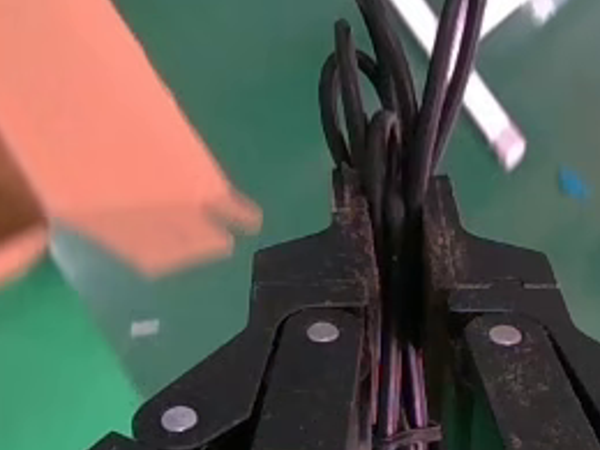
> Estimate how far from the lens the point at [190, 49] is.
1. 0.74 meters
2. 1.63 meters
2
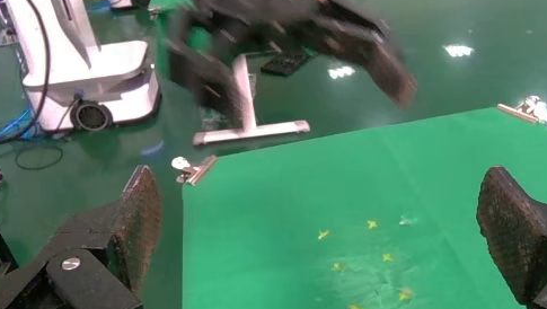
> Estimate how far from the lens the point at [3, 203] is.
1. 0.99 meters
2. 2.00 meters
2
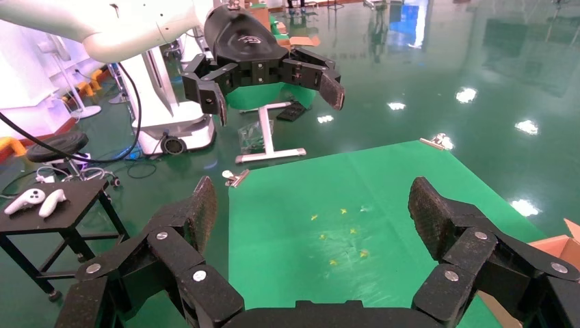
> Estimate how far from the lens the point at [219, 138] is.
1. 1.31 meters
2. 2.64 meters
2
